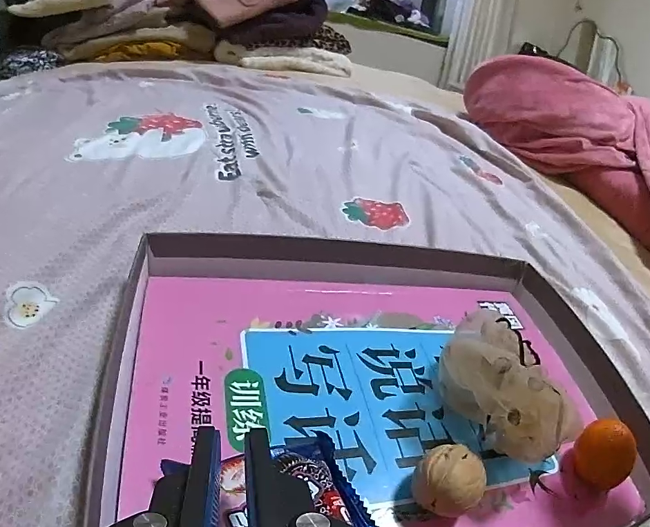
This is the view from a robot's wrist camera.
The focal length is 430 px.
Q: How far does the camera sit from the shallow grey tray at (416,259)?
A: I'd estimate 31.1 centimeters.
Q: Is the blue snack packet at (336,494) at a shallower depth than the pink book at (188,326)? (yes/no)
A: Yes
Q: What's the range from the camera to the walnut at (448,479)?
A: Looks like 14.9 centimeters.
Q: how far away is the beige pouch at (499,388) from the camera in this shot
A: Roughly 17.8 centimeters from the viewpoint.
Q: Which of the two, the point at (418,56) or the point at (245,5), is further from the camera?
A: The point at (418,56) is the farther one.
Q: Which has more distance from the camera: the point at (449,60) or the point at (15,505)?
A: The point at (449,60) is farther.
Q: i need the depth for the point at (43,323)
A: 19.8 centimeters or so.
Q: What's the as-the-crow-flies distance from the point at (15,505) to the walnut at (448,479)?
A: ~17.7 centimeters
